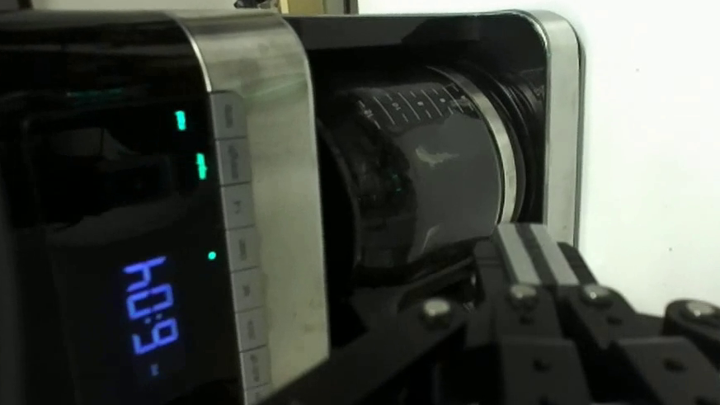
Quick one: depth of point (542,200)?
37 cm.
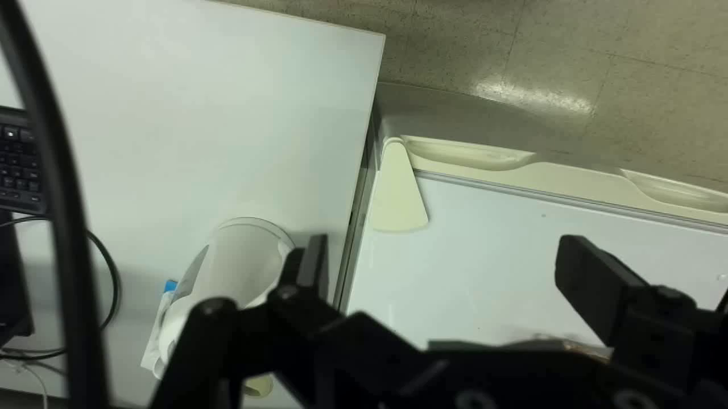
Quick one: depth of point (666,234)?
52 cm.
